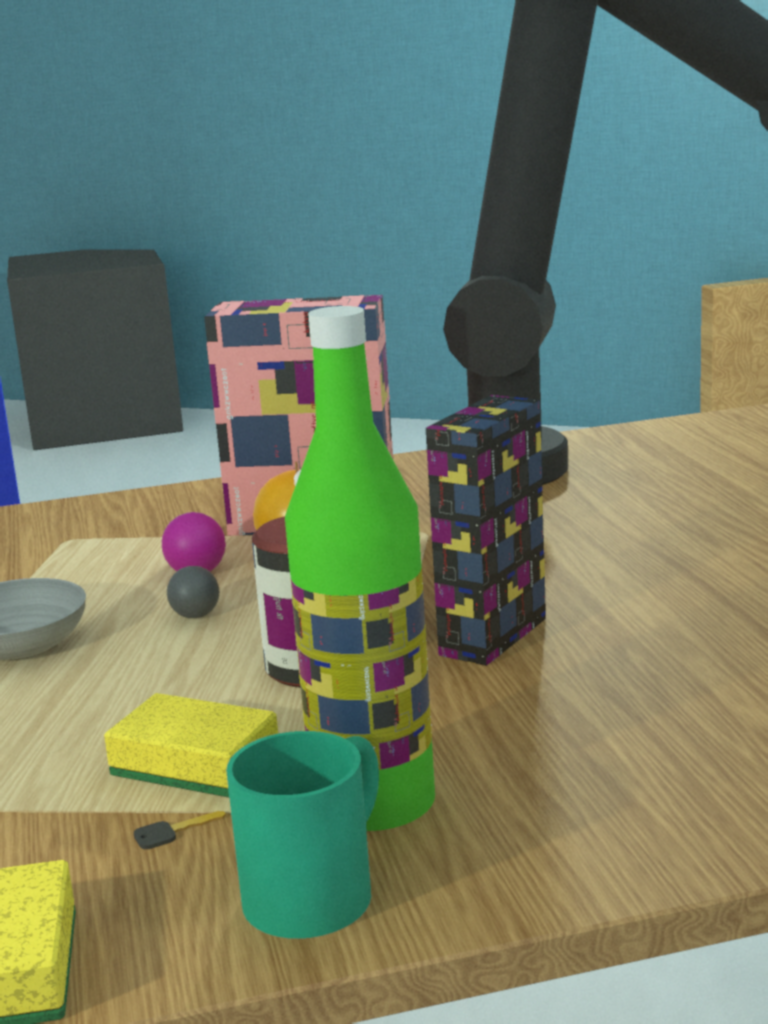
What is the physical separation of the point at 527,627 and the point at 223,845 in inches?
13.36

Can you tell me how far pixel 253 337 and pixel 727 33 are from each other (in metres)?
0.54

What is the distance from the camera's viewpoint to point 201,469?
391.8 cm

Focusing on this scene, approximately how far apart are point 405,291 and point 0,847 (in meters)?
3.43

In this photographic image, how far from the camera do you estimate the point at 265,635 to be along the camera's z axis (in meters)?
1.01

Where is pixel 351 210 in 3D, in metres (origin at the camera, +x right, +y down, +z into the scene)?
(-0.095, -0.885, 4.125)

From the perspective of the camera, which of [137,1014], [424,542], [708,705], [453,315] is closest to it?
[137,1014]

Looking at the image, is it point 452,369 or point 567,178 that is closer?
point 567,178

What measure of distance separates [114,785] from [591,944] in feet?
1.08

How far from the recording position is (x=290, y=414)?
1280 millimetres

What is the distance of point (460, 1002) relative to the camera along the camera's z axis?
1.73 m

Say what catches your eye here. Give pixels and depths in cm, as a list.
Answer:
- key (168, 831): 83.6 cm

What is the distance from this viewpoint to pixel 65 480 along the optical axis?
3.90 metres

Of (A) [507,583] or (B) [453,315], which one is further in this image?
(B) [453,315]

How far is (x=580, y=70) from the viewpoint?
1296 mm

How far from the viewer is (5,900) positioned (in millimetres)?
725

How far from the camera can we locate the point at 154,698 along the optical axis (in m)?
0.94

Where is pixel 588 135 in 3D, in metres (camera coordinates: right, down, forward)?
(0.552, -1.016, 3.790)
